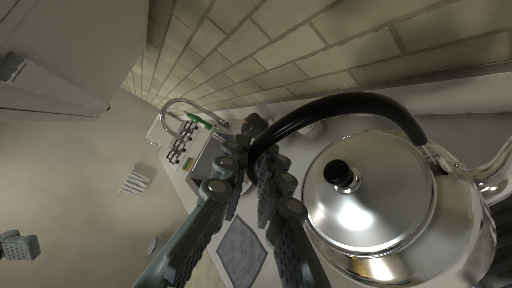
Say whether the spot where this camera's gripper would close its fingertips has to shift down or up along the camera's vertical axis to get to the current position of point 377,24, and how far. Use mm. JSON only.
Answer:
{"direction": "up", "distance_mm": 189}

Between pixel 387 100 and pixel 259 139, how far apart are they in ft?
0.255

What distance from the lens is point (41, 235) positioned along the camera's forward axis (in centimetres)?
236.2

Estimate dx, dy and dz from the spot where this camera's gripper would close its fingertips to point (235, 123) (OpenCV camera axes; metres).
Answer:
(-0.115, -0.129, 0.980)

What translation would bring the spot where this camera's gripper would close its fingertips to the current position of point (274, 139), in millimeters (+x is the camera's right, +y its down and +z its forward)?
(14, -15, -21)

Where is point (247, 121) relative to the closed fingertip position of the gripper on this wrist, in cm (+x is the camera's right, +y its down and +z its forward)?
(-3.1, -9.9, 61.5)

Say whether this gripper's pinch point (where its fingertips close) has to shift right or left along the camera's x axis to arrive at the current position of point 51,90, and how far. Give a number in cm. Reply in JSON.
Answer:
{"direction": "left", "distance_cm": 28.0}

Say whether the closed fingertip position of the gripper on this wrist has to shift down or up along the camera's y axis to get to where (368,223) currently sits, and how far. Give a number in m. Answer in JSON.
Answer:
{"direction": "down", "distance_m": 0.046}

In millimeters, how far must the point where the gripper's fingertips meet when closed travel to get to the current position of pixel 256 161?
3

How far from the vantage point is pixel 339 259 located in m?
0.167

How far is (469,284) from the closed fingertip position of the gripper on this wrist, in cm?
19.0

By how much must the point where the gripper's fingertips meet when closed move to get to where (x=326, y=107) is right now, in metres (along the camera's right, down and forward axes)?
(0.041, -0.032, -0.040)

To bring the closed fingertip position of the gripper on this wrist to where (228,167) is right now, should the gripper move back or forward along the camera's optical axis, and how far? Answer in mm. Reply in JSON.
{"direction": "back", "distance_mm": 42}

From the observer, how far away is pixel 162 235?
3.054 m

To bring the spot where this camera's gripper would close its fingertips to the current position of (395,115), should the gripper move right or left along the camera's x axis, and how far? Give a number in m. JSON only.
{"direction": "right", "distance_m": 0.077}

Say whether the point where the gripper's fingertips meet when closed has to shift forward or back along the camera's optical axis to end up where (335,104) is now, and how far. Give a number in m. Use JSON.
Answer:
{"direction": "back", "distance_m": 0.042}

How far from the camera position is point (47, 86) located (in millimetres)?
257

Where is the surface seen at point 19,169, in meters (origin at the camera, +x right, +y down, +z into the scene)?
(-2.653, 0.286, 2.218)
